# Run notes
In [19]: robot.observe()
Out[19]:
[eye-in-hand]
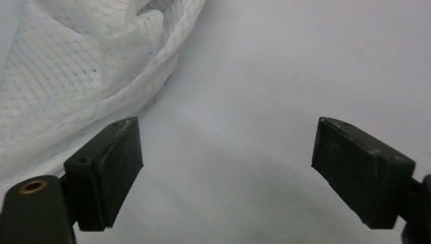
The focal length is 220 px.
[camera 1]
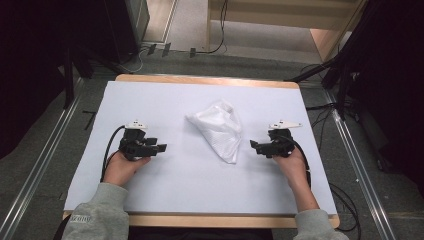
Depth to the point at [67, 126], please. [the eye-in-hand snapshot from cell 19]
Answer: ~141mm
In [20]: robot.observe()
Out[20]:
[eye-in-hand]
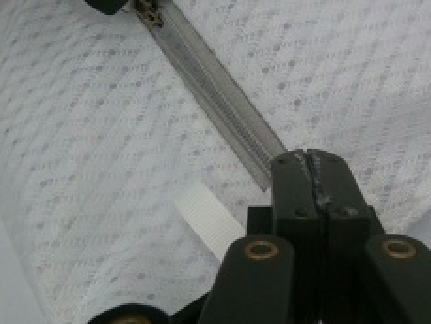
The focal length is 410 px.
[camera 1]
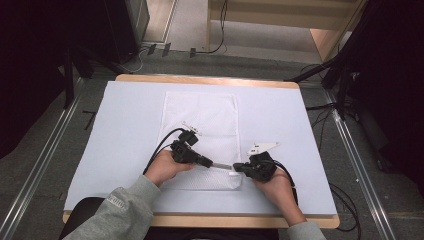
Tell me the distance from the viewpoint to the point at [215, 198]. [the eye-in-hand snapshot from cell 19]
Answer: ~121mm
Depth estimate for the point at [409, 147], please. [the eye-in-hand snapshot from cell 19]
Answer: ~127mm
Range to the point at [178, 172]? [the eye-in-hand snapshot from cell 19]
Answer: ~130mm
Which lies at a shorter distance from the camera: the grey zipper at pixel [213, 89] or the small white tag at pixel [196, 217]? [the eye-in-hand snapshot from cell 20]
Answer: the small white tag
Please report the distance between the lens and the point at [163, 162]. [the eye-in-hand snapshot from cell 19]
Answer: ~134mm
